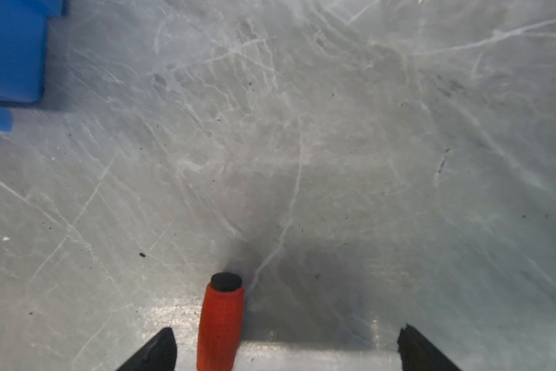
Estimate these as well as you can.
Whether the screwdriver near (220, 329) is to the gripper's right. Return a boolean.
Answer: false
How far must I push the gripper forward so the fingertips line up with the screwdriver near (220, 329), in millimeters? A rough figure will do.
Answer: about 10 millimetres
